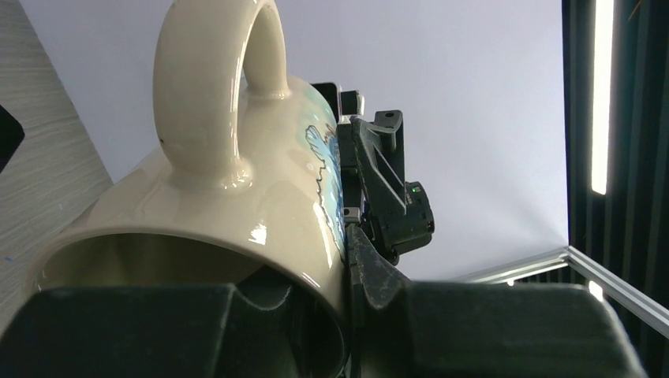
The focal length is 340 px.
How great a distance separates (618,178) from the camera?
2.080 m

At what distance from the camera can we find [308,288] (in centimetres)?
8.9

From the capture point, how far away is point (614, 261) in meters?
2.307

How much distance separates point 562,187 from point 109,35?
3.219 feet

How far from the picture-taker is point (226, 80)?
79 millimetres

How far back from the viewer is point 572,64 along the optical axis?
85.01 inches

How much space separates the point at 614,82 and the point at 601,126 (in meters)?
0.286

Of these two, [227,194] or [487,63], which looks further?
[487,63]

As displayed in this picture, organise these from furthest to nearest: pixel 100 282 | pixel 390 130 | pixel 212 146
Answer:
pixel 390 130
pixel 100 282
pixel 212 146

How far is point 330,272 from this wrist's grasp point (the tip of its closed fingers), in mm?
52

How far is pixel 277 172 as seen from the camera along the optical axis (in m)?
0.108

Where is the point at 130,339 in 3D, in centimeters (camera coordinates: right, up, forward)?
(-1.9, -1.4, 3.1)

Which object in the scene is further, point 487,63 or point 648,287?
point 648,287

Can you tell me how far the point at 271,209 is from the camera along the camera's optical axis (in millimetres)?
96

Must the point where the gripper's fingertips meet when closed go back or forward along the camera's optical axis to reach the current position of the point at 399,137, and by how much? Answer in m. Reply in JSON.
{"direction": "forward", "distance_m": 0.122}

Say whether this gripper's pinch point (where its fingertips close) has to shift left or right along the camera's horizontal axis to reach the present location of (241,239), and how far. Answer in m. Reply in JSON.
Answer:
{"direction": "left", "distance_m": 0.020}

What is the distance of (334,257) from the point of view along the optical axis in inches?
4.09

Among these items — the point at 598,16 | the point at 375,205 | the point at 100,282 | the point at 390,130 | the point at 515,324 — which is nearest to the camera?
the point at 515,324

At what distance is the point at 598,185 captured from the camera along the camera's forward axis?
7.343 ft

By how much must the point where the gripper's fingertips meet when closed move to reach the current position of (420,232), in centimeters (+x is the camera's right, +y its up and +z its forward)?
(9.0, -2.4, 19.6)

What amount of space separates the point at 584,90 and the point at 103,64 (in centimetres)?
256.2

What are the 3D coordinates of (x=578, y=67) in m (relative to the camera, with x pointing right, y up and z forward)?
(1.555, 0.790, 2.144)

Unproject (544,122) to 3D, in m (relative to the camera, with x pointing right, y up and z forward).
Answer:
(0.454, 0.148, 0.728)

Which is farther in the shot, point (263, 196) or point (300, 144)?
point (300, 144)

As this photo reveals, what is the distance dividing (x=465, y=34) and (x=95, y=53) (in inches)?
26.64

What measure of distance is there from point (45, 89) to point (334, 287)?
667 millimetres

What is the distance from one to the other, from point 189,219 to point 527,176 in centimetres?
83.1
